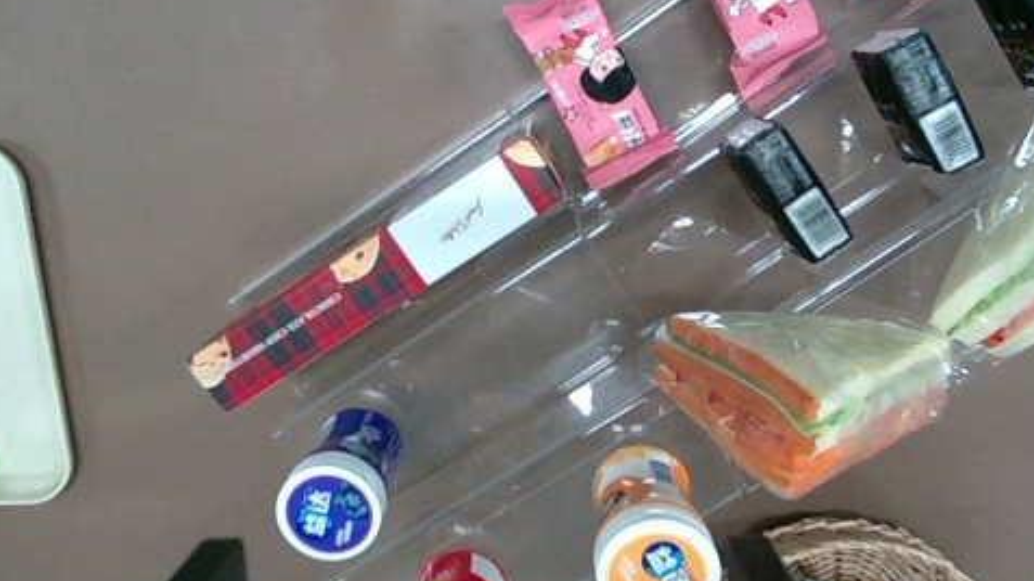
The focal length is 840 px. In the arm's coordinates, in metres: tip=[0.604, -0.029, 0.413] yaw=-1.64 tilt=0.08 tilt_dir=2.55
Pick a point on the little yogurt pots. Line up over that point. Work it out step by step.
Little yogurt pots: at (495, 575)
Spot straight below the gripper: (560, 215)
Gap right in the image ≈ -0.033 m
Gap up in the image ≈ -0.176 m
Image right, in the arm's axes = (cos(yaw), sin(yaw)) = (cos(-1.64), sin(-1.64)) = (-0.069, -0.998)
Image up, in the arm's axes = (-sin(yaw), cos(yaw)) = (0.998, -0.069)
Move = gap right × image right + gap up × image up = -0.033 × (-0.069, -0.998) + (-0.176) × (0.998, -0.069) = (-0.173, 0.045) m
Target = tip + move = (0.604, -0.029) + (-0.173, 0.045) = (0.431, 0.016) m
Distance to move = √((-0.173)² + 0.045²) = 0.179 m
Lined up already (within 0.02 m)? 0.179 ≥ 0.02, so no
